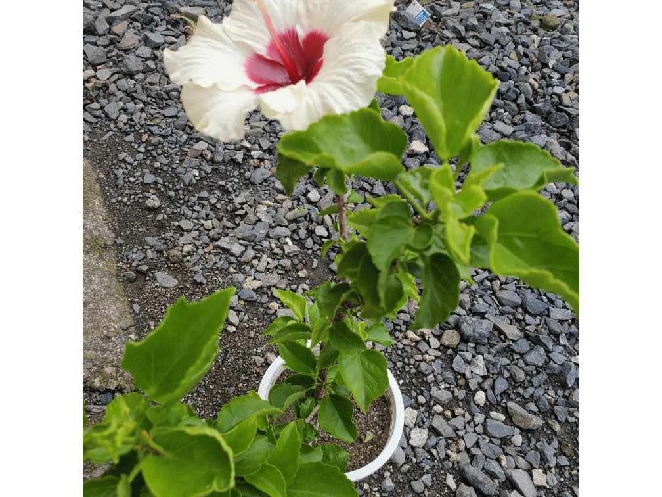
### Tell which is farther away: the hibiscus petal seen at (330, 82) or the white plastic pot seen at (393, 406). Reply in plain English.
Of the hibiscus petal seen at (330, 82) and the white plastic pot seen at (393, 406), the camera is farther from the white plastic pot.

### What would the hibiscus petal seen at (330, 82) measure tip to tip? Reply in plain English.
At its longest, the hibiscus petal seen at (330, 82) measures roughly 8.5 cm.

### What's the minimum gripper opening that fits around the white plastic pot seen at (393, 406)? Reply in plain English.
In reality, the white plastic pot seen at (393, 406) is 16.2 cm wide.

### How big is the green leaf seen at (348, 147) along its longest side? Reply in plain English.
The estimated length of the green leaf seen at (348, 147) is 8.1 cm.

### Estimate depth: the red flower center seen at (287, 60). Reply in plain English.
The range from the camera to the red flower center seen at (287, 60) is 57.2 cm.

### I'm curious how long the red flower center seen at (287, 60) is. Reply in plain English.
Measured end to end, the red flower center seen at (287, 60) is approximately 6.2 cm.

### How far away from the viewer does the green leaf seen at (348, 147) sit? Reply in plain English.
From the viewpoint of this photo, the green leaf seen at (348, 147) is 52.2 cm away.

